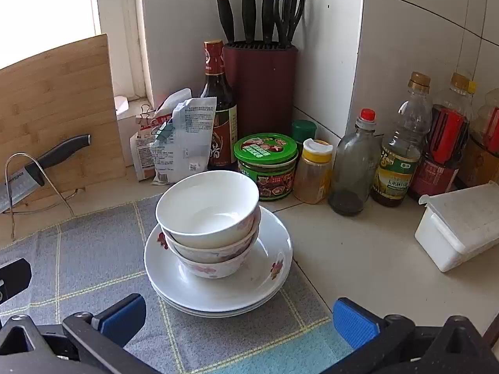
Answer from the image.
need width of the yellow-capped spice jar at pixel (315, 170)
Report lengths in cm. No need to be exact. Write numbers in words.
Six centimetres
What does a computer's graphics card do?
It processes the images that are shown on the screen.
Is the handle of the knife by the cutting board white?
No, the handle of that knife is black.
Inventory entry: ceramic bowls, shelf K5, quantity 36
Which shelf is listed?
The shelf listed is K5.
Tell me the distance from the viewpoint to the green-lidded jar at pixel (266, 151). Report lengths in cm. No need to be exact. Write numbers in words.
Forty-five centimetres
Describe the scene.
A kitchen counter holds stacked bowls and plates on a grey-blue cloth with yellow lines. Bottles, jars, packets and a knife block stand along the tiled wall, with a wooden cutting board and a knife at the left. The dark jaws of a gripper with blue pads show along the bottom.
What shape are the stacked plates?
The plates are round.
What is the depth value of the dark red knife block at pixel (264, 81)? Report lengths in cm. No need to be exact. Write numbers in words.
Forty-five centimetres
